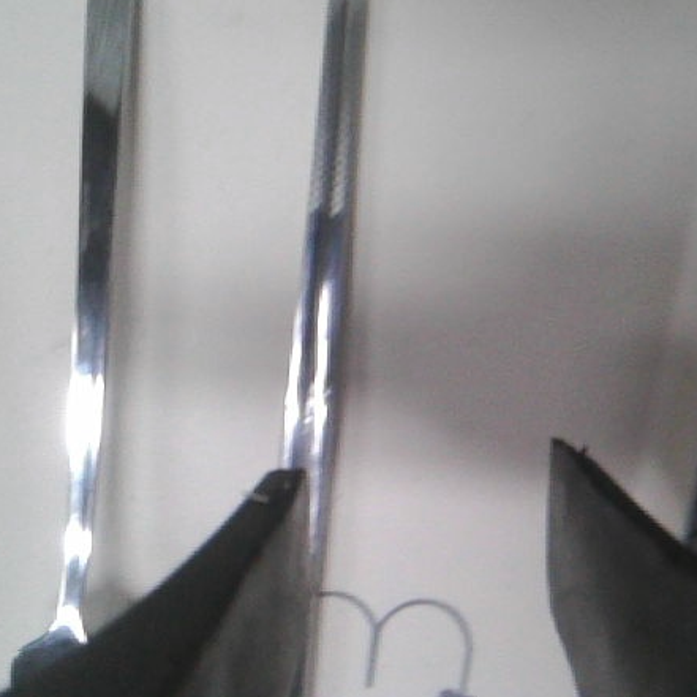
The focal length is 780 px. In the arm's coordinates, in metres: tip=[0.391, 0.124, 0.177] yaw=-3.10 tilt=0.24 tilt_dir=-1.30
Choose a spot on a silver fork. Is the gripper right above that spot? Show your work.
Silver fork: at (86, 427)
Going straight down, the gripper lands at: (447, 422)
Gap right in the picture ≈ -0.080 m
Gap up in the picture ≈ 0.000 m
Picture right, in the arm's axes = (cos(yaw), sin(yaw)) = (cos(-3.10), sin(-3.10)) = (-0.999, -0.042)
Picture up, in the arm's axes = (-sin(yaw), cos(yaw)) = (0.042, -0.999)
Move = gap right * picture right + gap up * picture up = -0.080 * (-0.999, -0.042) + 0.000 * (0.042, -0.999) = (0.080, 0.003) m
Goal = tip + move = (0.391, 0.124) + (0.080, 0.003) = (0.471, 0.127) m
Distance to move = sqrt(0.080^2 + 0.003^2) = 0.080 m
Lined up (within 0.02 m)? 0.080 >= 0.02, so no
